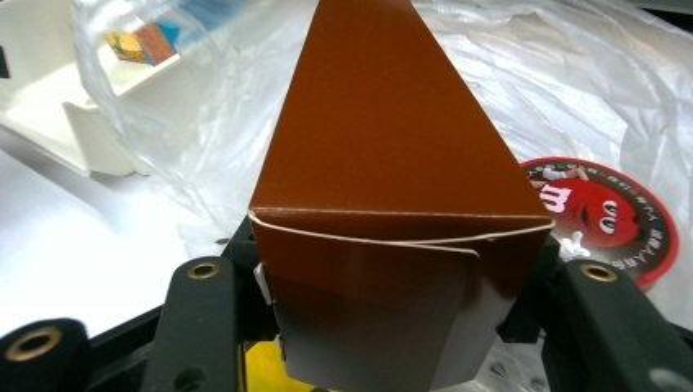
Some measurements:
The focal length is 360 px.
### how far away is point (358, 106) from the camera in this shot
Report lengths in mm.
89 mm

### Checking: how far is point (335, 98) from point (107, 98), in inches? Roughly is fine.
5 in

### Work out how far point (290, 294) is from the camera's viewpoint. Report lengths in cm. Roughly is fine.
7 cm

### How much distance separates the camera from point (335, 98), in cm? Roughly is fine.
9 cm

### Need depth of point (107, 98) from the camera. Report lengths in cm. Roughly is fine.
17 cm

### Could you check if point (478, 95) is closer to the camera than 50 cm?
yes

